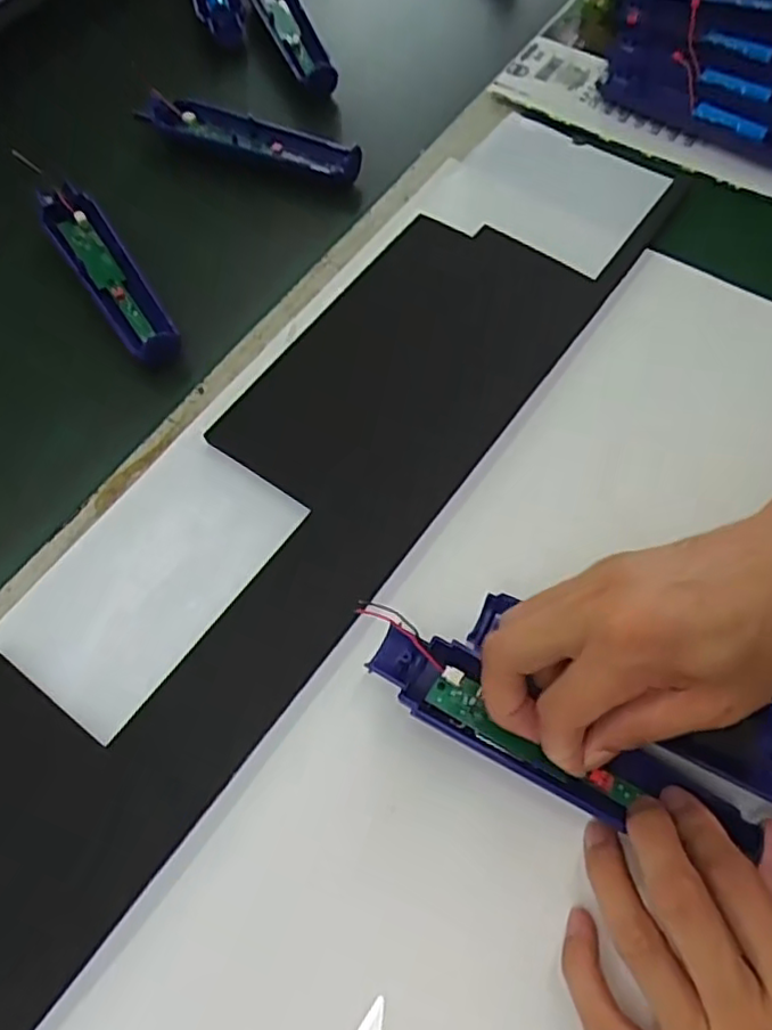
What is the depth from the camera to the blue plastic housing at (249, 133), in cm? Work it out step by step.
Edges: (136, 113), (358, 175)
Physical span across the view ~ 16.7 cm
Span in pixels = sqrt((358 - 136)**2 + (175 - 113)**2) = 230 px
Focal length ~ 700 px
Distance from the camera = focal length * physical span / span in pixels = 700 * 16.7 / 230 = 50.8 cm
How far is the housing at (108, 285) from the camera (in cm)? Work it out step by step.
Edges: (48, 189), (166, 364)
Physical span across the view ~ 13.7 cm
Span in pixels = sqrt((166 - 48)**2 + (364 - 189)**2) = 211 px
Distance from the camera = focal length * physical span / span in pixels = 700 * 13.7 / 211 = 45.5 cm
